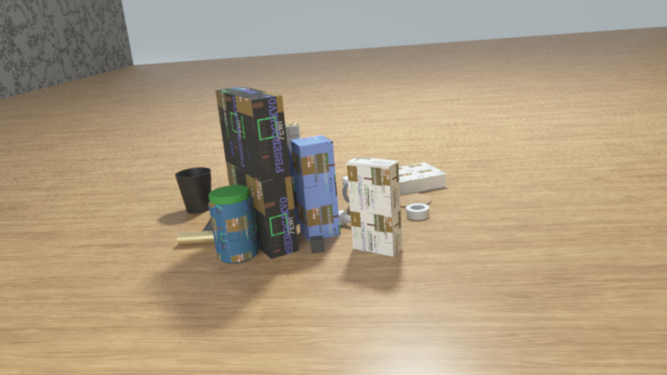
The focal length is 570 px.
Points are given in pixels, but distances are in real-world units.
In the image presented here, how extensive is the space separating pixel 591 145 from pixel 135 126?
6.138ft

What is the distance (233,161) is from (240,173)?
37 mm

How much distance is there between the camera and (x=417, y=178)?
4.500 feet

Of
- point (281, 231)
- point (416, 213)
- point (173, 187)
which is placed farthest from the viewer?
point (173, 187)

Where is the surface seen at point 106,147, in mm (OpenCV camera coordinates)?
(-862, -151, 2151)

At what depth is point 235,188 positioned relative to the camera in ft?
3.539

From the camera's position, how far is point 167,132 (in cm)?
233.1

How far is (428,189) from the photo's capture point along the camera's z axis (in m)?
1.390

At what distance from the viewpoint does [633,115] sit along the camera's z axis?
6.440 ft

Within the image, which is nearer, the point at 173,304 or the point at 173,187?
the point at 173,304

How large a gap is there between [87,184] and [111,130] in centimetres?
86.8

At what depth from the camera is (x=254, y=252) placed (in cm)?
108.5

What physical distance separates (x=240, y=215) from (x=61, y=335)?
13.75 inches

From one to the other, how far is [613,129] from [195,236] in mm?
1375

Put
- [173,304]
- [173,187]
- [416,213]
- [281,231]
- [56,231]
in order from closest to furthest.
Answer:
[173,304] → [281,231] → [416,213] → [56,231] → [173,187]

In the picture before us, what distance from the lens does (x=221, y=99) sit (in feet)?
3.705

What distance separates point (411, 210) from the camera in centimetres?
121.3

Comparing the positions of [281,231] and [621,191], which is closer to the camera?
[281,231]

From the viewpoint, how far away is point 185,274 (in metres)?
1.047

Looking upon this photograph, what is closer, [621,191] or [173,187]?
[621,191]

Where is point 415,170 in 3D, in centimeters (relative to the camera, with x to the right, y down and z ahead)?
(21.0, -4.5, 144.3)

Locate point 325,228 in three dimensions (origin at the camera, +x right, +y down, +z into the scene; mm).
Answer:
(-16, 84, 1152)

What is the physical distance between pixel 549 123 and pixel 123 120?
191.3cm
